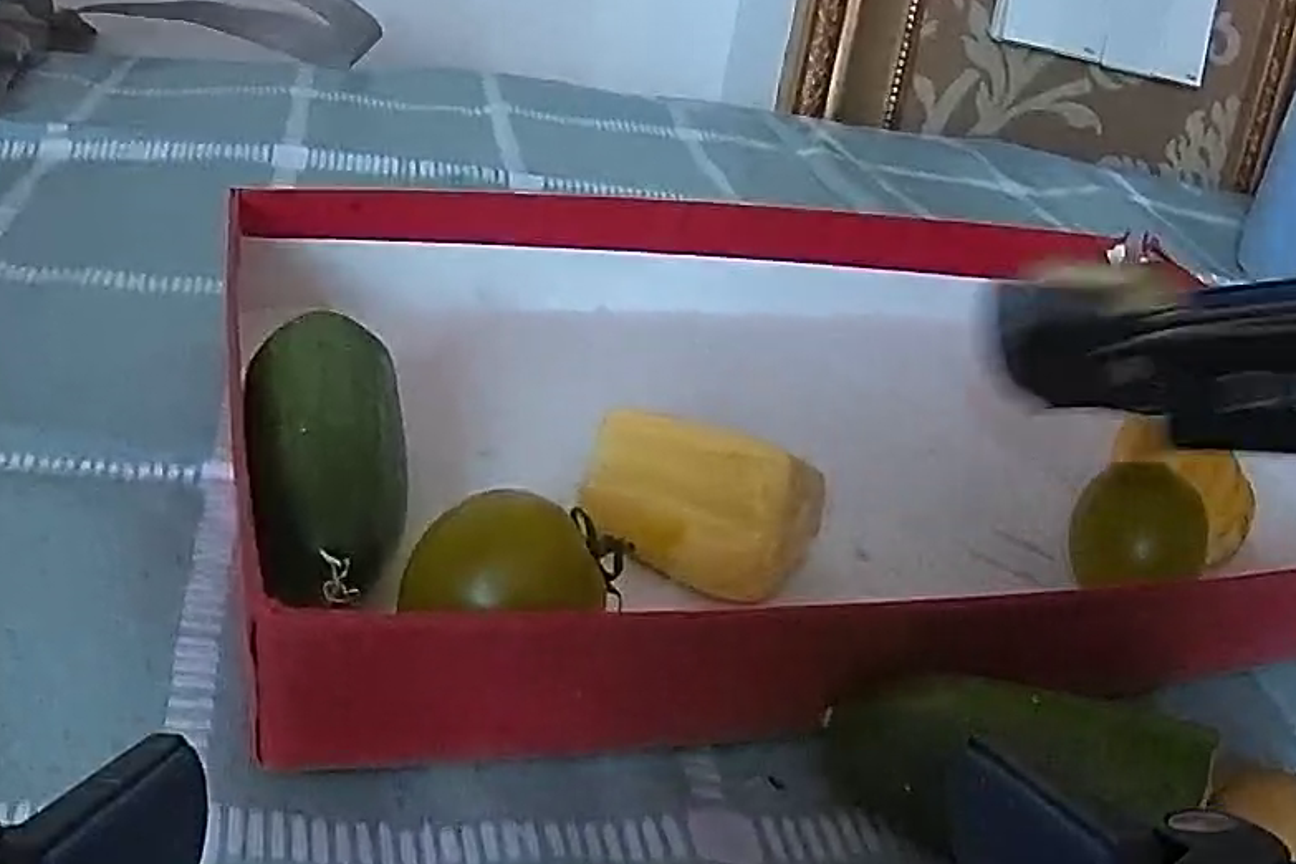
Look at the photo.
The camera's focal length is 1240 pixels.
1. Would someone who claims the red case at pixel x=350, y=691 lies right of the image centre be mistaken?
Yes
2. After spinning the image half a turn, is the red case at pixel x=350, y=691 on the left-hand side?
No
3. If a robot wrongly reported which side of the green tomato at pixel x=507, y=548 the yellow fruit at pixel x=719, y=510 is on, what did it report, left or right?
Left
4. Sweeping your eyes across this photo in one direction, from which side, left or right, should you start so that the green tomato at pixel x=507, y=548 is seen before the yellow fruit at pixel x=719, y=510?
Left
